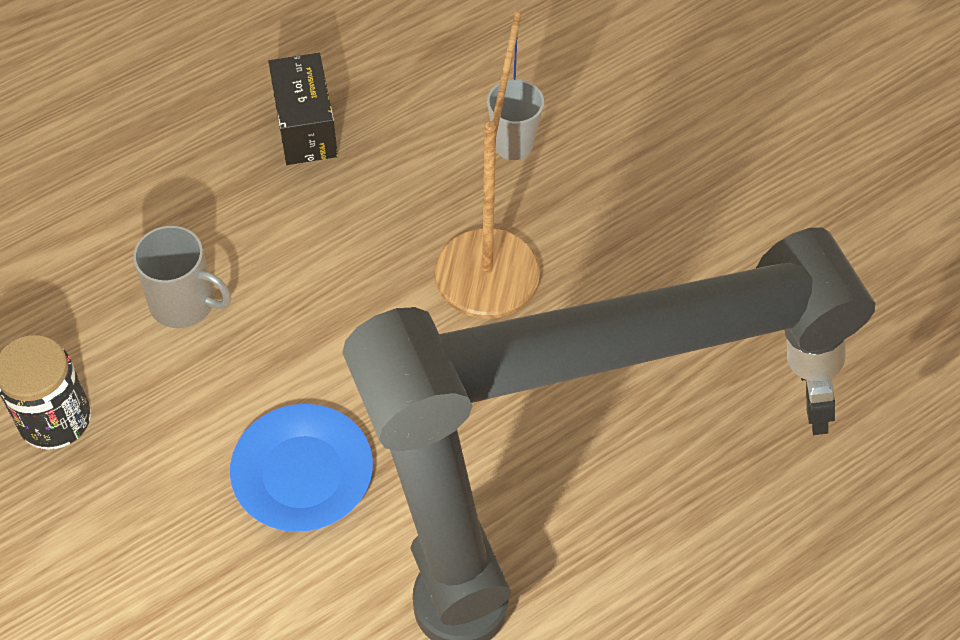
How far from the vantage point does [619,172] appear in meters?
2.077

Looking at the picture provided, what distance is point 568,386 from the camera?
1903 millimetres

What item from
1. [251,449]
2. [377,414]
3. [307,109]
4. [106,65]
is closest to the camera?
[377,414]

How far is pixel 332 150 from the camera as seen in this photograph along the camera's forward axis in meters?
2.072

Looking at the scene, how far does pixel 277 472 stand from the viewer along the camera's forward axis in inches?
72.19

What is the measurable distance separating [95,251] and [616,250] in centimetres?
66.9

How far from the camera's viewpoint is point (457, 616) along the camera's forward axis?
164.8 centimetres

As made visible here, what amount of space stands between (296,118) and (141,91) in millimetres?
264

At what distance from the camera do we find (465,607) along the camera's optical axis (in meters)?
1.636

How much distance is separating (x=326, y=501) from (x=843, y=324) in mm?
652

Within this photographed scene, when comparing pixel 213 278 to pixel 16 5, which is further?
pixel 16 5

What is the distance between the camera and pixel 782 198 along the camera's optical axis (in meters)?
2.056

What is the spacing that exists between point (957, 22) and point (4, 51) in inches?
52.99

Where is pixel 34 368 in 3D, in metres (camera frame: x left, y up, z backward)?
(0.502, -0.055, -1.760)

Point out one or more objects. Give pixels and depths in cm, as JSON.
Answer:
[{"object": "mug", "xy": [174, 262], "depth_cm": 196.0}, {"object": "box", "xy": [303, 108], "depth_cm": 203.0}]

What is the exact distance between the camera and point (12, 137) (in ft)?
6.893

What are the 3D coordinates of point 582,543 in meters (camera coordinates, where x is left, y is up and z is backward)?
(-0.118, -0.257, -1.793)

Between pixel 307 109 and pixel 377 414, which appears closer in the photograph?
pixel 377 414
